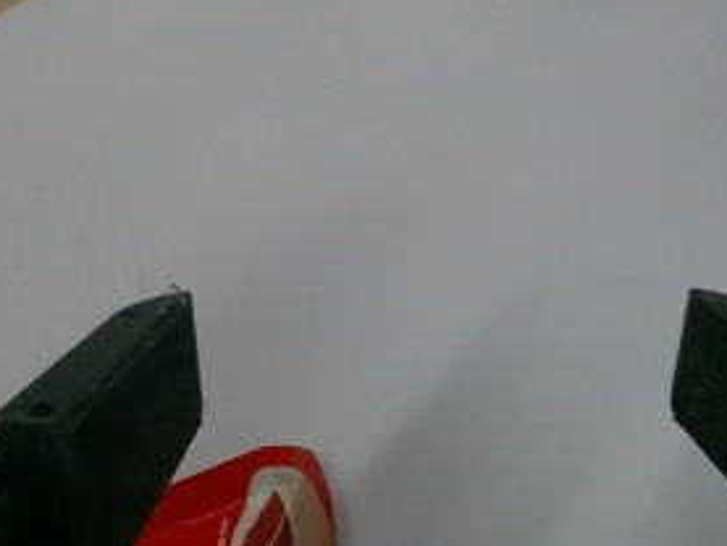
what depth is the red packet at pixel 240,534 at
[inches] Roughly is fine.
The camera is 5 inches from the red packet at pixel 240,534.
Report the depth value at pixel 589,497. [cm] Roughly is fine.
Roughly 14 centimetres.
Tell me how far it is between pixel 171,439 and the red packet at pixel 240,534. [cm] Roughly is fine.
Best guess: 6 centimetres.
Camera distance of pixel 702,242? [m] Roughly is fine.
0.18 metres.
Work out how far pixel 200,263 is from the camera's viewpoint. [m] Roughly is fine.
It's about 0.21 metres away.
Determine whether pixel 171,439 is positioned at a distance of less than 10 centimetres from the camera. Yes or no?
yes
